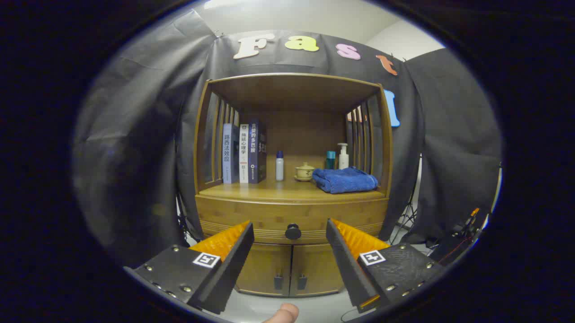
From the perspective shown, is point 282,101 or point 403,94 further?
point 403,94

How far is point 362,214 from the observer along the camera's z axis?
1.120ft

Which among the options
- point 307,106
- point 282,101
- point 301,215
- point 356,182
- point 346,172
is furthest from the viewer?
point 307,106

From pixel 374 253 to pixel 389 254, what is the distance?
0.44 inches

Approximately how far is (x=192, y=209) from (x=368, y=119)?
967mm

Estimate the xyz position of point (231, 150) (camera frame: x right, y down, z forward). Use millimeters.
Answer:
(-220, -73, 513)

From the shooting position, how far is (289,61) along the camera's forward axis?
2.166 feet

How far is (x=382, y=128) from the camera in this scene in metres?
0.368

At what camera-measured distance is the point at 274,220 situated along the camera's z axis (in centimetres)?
33.9

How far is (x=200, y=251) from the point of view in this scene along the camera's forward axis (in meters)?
0.074

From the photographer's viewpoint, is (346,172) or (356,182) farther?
(346,172)

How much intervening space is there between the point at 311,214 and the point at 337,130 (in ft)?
1.756

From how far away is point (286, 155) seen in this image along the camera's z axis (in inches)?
27.56

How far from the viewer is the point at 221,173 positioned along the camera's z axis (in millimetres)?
500

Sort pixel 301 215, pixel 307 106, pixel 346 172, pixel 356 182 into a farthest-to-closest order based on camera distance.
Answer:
pixel 307 106 > pixel 346 172 > pixel 356 182 > pixel 301 215

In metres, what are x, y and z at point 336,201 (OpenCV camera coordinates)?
(0.114, 0.098, 0.348)

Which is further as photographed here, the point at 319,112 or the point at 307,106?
the point at 319,112

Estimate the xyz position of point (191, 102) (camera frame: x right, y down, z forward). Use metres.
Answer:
(-0.558, -0.418, 0.603)

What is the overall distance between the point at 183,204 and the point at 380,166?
1.158 m

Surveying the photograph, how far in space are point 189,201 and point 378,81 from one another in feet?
4.798

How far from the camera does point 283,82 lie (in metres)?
0.381

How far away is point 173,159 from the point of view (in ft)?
1.909

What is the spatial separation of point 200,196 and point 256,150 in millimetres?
283
